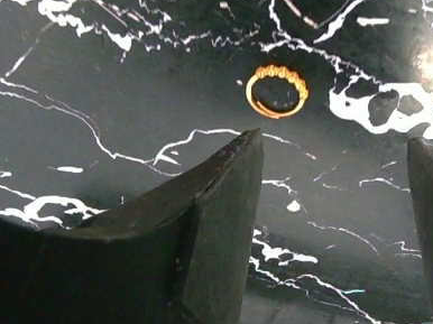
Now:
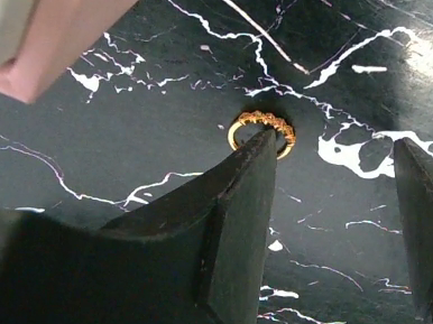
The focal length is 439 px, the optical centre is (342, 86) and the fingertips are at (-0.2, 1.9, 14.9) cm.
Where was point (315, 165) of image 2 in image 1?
[327, 119]
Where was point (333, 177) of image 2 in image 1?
[345, 132]
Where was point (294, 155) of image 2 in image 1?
[307, 109]
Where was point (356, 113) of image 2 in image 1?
[363, 66]
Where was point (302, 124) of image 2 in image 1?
[313, 77]
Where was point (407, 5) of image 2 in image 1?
out of view
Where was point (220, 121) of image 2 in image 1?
[239, 77]
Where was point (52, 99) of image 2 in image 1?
[91, 58]
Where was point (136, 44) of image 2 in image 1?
[163, 3]
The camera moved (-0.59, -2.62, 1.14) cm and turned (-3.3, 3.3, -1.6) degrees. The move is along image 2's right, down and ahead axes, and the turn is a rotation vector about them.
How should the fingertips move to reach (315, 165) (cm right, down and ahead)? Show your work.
Same point in image 1: (327, 119)
Lens distortion: small
Corrected for the turn = (327, 119) rotated by (3.3, -3.3, 1.6) degrees = (301, 93)
Disparity in y = 93 - 165 = -72 px
Pixels from centre = 93 - 86 = 7 px
Depth = (focal length * move down - pixels from centre * move ahead) / disparity = (439 * (-2.62) - 7 * 1.14) / (-72) = (-1150.18 - 7.98) / (-72) = -1158.16 / (-72) = 16.1 cm
Right of the camera = (x - centre x) * depth / focal length = (315 - 342) * 16.1 / 439 = -1.0 cm
Down from the camera = (y - centre y) * depth / focal length = (165 - 86) * 16.1 / 439 = 2.9 cm
Offset = (right, down, depth) - fingertips = (-1.0, 2.9, 16.1) - (-0.2, 1.9, 14.9) = (-0.8, 1.0, 1.2) cm
Between the fingers? maybe
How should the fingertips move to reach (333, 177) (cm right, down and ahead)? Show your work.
Same point in image 1: (345, 132)
Lens distortion: small
Corrected for the turn = (345, 132) rotated by (3.3, -3.3, 1.6) degrees = (319, 106)
Disparity in y = 106 - 177 = -71 px
Pixels from centre = 106 - 86 = 20 px
Depth = (focal length * move down - pixels from centre * move ahead) / disparity = (439 * (-2.62) - 20 * 1.14) / (-71) = (-1150.18 - 22.8) / (-71) = -1172.98 / (-71) = 16.5 cm
Right of the camera = (x - centre x) * depth / focal length = (333 - 342) * 16.5 / 439 = -0.3 cm
Down from the camera = (y - centre y) * depth / focal length = (177 - 86) * 16.5 / 439 = 3.4 cm
Offset = (right, down, depth) - fingertips = (-0.3, 3.4, 16.5) - (-0.2, 1.9, 14.9) = (-0.1, 1.5, 1.6) cm
Between the fingers? no
